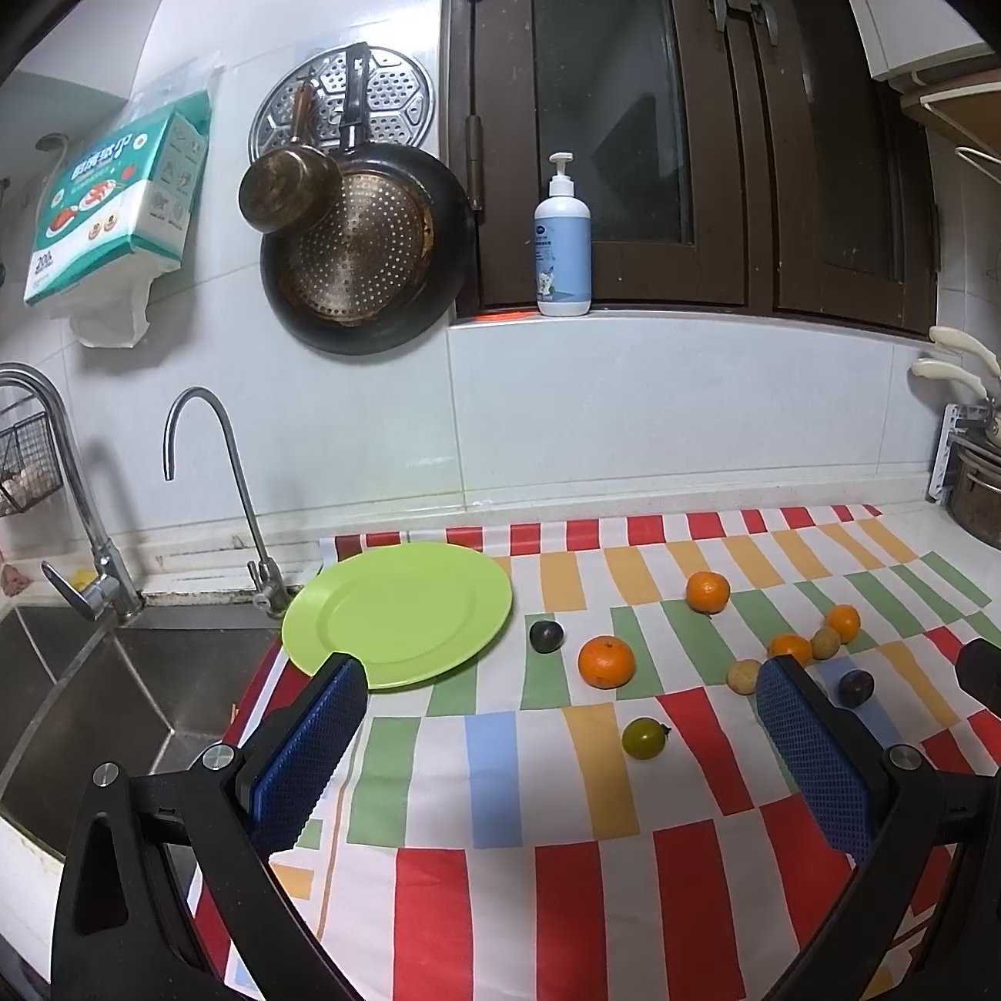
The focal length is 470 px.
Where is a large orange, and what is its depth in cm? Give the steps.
Pixel: (607, 661)
Edges: (578, 662), (634, 662)
Apparent span = 634 - 578 = 56 px
Real span ≈ 4.1 cm
Depth = focal length × real span / apparent span = 470 × 4.1 / 56 = 34.4 cm
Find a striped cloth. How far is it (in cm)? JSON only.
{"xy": [487, 846], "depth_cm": 22.4}
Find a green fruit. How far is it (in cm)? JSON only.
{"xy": [645, 734], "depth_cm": 27.5}
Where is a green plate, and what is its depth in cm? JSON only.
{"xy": [410, 610], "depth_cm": 42.7}
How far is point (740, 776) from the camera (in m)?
0.257
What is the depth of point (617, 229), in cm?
49.4
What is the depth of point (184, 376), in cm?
41.4
